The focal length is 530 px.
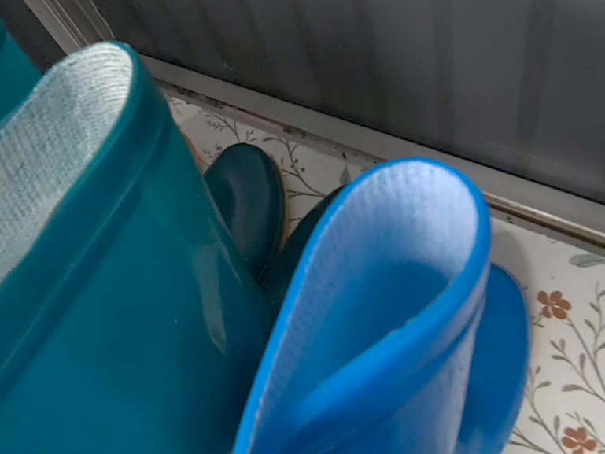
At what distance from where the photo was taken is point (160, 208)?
14.6 centimetres

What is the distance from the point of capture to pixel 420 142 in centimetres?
45.3

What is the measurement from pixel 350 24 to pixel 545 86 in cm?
13.2

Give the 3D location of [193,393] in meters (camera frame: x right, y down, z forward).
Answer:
(-0.037, 0.051, 0.172)

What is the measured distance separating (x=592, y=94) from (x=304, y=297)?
27.9 centimetres

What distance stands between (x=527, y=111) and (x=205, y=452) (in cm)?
28.7

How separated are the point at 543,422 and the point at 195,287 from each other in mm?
250

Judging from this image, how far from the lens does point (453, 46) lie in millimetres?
347

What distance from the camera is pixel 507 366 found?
12.39 inches

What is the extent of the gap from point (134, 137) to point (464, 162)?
0.338 meters

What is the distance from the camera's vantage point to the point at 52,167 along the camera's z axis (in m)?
0.131

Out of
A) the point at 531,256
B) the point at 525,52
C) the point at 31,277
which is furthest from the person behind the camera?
the point at 531,256

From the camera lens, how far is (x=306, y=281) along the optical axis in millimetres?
115

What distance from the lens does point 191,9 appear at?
47.5 centimetres

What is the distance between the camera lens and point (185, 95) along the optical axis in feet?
1.778

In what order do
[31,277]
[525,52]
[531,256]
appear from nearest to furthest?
[31,277] → [525,52] → [531,256]

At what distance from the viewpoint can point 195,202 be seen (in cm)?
16.3

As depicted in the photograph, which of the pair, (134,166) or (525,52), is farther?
(525,52)

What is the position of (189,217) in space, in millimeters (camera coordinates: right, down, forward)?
(-36, -3, 159)

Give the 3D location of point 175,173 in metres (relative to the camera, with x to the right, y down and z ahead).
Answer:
(-0.038, -0.015, 0.151)

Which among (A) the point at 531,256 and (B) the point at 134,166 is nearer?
(B) the point at 134,166

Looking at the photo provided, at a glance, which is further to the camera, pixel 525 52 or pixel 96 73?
pixel 525 52

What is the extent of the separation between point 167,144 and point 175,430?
8.7 cm
